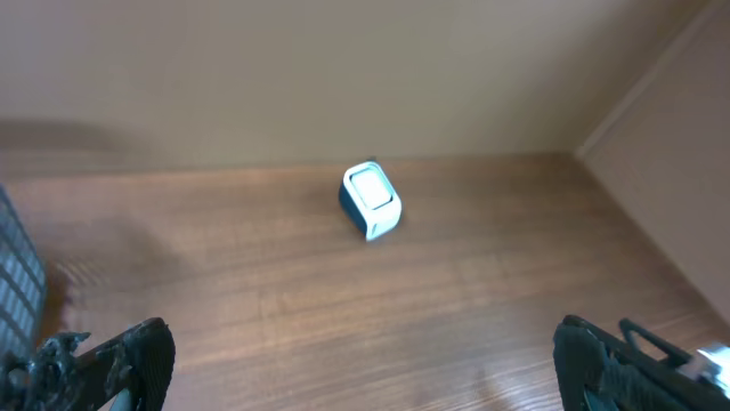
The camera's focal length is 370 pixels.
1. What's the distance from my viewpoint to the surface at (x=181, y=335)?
529 millimetres.
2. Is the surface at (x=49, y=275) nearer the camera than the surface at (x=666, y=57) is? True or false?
True.
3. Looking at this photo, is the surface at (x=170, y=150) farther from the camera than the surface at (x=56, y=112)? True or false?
True.
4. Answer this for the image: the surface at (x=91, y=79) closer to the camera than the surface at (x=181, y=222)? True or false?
True.
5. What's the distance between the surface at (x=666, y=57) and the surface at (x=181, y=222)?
1073 millimetres.
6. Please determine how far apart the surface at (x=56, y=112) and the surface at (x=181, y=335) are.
400 millimetres.
